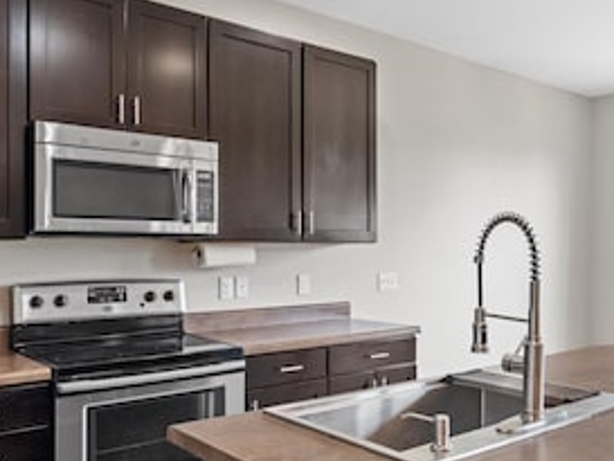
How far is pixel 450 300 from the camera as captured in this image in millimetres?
4467

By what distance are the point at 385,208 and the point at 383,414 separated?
264 centimetres

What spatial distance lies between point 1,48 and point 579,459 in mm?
2470

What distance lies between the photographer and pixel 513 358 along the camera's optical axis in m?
1.57

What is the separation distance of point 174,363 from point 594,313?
4.27m

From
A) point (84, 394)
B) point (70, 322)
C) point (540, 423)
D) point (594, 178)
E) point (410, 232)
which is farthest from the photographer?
point (594, 178)

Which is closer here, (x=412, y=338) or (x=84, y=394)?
(x=84, y=394)

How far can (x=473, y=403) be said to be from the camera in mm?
1700

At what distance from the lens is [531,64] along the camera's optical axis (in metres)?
4.66

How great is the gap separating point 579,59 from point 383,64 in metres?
1.51

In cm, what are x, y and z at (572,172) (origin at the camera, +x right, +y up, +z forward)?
(233, 51, 539)

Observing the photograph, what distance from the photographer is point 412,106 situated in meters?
4.28

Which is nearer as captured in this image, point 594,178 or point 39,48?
point 39,48

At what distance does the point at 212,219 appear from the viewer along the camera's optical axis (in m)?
3.03

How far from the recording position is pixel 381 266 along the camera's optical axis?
13.4ft

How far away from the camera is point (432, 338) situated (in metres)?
4.36

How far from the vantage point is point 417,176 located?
4296 mm

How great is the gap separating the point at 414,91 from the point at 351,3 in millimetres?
857

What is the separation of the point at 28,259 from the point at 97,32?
3.25 feet

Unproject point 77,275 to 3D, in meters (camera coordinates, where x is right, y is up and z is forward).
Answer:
(-0.99, -0.21, 3.01)

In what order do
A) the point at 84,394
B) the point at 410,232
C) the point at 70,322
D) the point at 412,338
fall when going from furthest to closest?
the point at 410,232, the point at 412,338, the point at 70,322, the point at 84,394

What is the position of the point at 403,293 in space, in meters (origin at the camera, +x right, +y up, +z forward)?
(0.66, -0.42, 4.21)

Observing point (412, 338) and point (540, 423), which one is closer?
point (540, 423)
